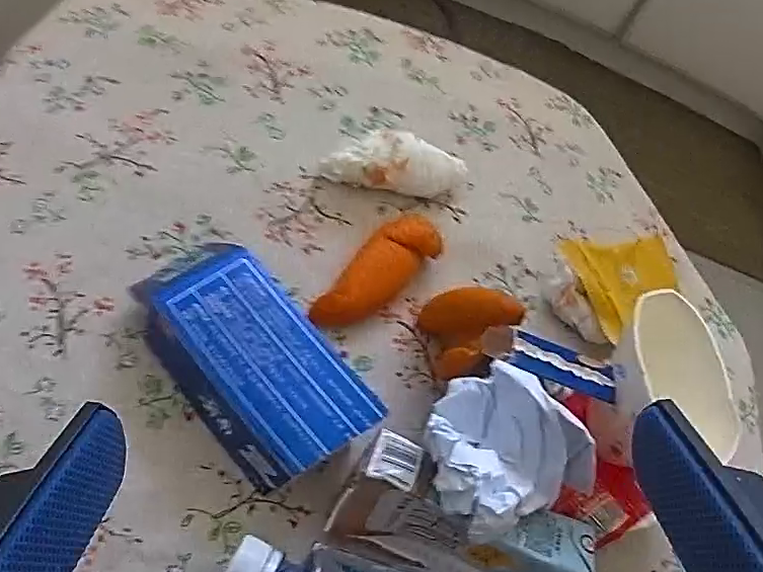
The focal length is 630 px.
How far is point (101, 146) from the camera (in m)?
0.356
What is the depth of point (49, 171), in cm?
33.6
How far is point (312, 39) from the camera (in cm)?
45.5
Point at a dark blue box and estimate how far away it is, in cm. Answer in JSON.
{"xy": [266, 382], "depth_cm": 27.1}
